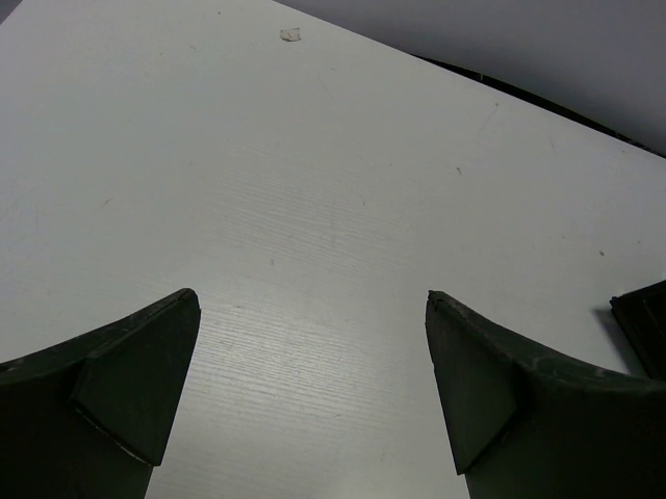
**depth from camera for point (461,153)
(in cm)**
around 49.9cm

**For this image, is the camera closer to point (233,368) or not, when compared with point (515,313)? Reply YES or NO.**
YES

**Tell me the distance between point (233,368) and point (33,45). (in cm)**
around 37.6cm

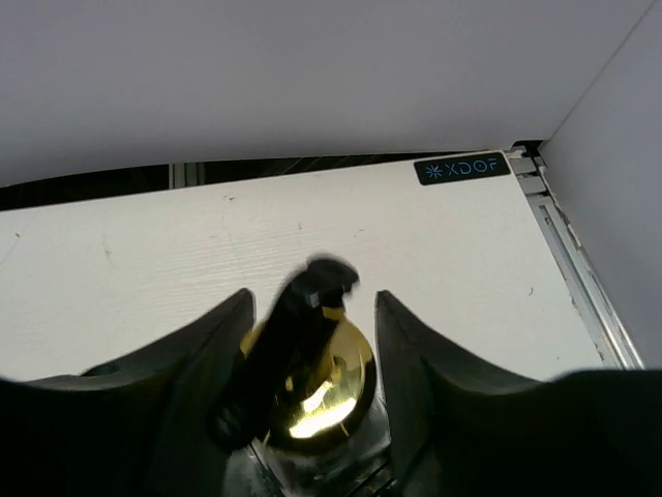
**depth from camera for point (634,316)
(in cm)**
around 40.7cm

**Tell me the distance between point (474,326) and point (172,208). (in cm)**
around 32.6cm

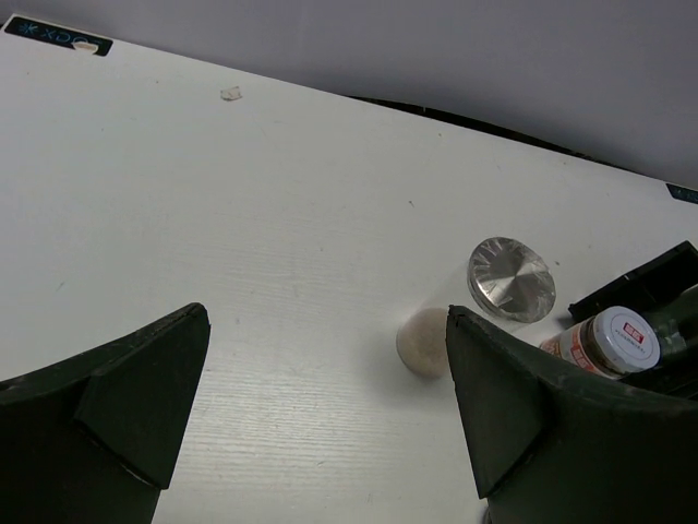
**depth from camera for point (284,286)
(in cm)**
around 42.7cm

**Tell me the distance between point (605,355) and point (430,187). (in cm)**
around 27.7cm

